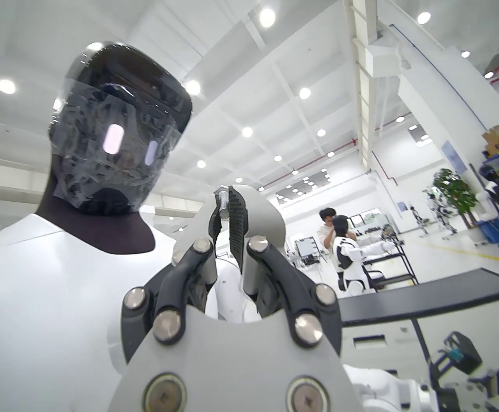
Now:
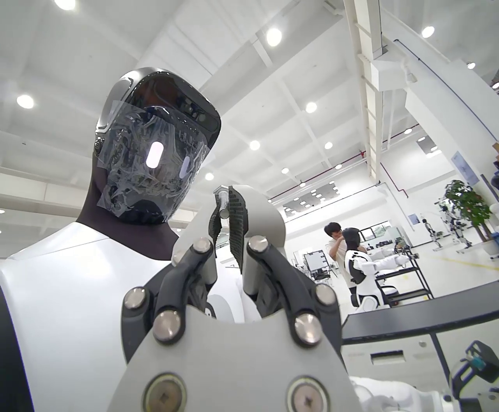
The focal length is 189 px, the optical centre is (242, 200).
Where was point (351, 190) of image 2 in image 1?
[343, 177]
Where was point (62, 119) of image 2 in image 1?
[44, 104]
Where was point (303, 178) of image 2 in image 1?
[296, 166]
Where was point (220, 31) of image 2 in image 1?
[209, 9]
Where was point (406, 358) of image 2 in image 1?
[387, 342]
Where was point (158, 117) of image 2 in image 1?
[114, 96]
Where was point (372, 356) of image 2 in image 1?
[354, 339]
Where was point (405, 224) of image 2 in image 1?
[393, 211]
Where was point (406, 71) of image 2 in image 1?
[400, 57]
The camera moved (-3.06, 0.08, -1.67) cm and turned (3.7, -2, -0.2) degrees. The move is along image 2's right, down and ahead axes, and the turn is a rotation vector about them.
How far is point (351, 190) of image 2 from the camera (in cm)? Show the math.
Match in image 1: (343, 177)
Lens distortion: small
With the camera's turn undone = (343, 177) rotated by (-3.7, 2, 0.2) degrees = (351, 189)
Disparity in y = 189 - 190 = -1 px, too small to triangulate
Estimated depth ≈ 582.3 cm
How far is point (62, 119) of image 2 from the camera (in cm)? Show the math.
Match in image 1: (44, 104)
Lens distortion: too large to triangulate
Estimated depth ≈ 291.3 cm
